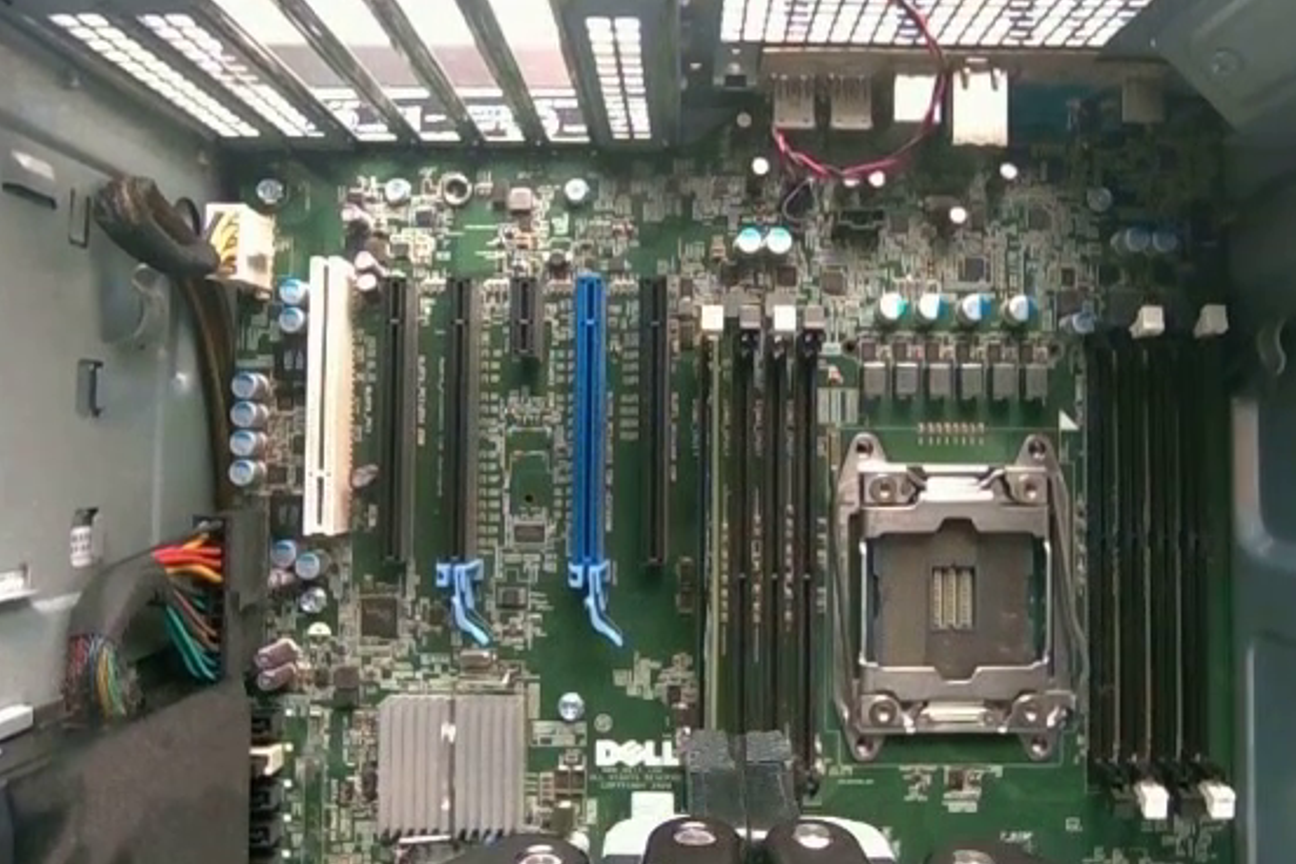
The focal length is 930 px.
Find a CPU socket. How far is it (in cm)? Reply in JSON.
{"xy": [954, 599], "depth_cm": 29.5}
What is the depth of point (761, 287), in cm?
30.2
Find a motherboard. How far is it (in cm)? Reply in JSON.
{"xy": [639, 456], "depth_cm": 29.8}
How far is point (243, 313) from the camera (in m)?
0.301
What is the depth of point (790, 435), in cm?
29.8
